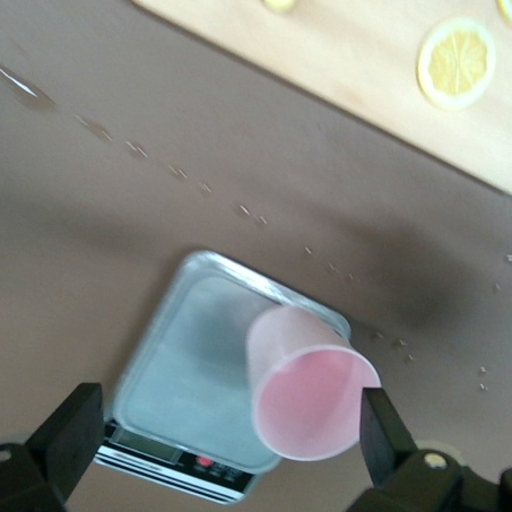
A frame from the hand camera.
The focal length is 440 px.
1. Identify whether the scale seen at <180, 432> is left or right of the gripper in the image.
left
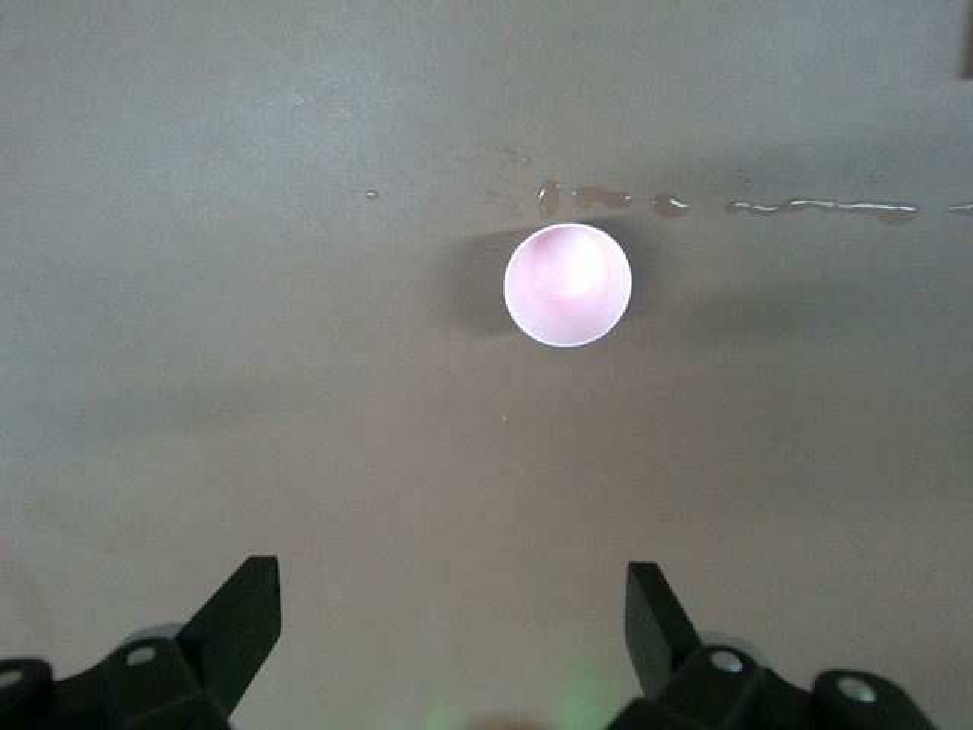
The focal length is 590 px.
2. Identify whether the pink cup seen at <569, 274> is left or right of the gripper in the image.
right
